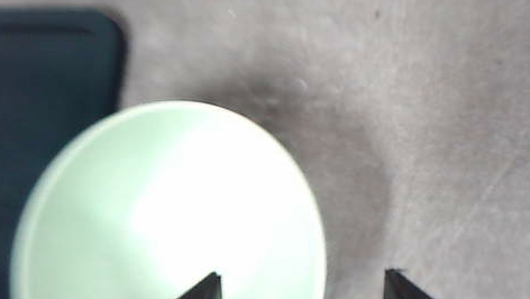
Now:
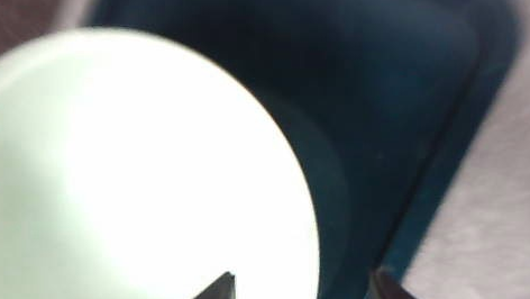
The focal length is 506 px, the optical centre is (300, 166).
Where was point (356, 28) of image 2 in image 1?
[27, 64]
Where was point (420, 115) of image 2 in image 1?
[76, 101]
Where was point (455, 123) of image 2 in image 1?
[97, 98]
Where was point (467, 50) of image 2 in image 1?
[91, 51]
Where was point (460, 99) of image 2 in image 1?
[95, 82]
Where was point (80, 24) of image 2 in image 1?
out of view
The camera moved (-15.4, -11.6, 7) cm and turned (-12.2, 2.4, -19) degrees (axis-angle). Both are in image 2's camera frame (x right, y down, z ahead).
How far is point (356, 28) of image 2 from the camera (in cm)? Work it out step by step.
Match in image 1: (27, 64)
Lens distortion: small
Without the rotation = (27, 64) rotated by (12.2, -2.4, 19) degrees = (46, -157)
Shift in x = 46 − 356 = -310 px
Pixels from centre = 46 − 300 = -254 px
Depth = (focal length × move right − pixels from centre × move ahead) / shift = (506 × (-15.4) − (-254) × 7) / (-310) = (-7792.4 − (-1778)) / (-310) = -6014.4 / (-310) = 19.4 cm
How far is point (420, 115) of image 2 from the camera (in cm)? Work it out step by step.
Match in image 1: (76, 101)
Lens distortion: small
Without the rotation = (76, 101) rotated by (12.2, -2.4, 19) degrees = (89, -95)
Shift in x = 89 − 420 = -331 px
Pixels from centre = 89 − 300 = -211 px
Depth = (focal length × move right − pixels from centre × move ahead) / shift = (506 × (-15.4) − (-211) × 7) / (-331) = (-7792.4 − (-1477)) / (-331) = -6315.4 / (-331) = 19.1 cm
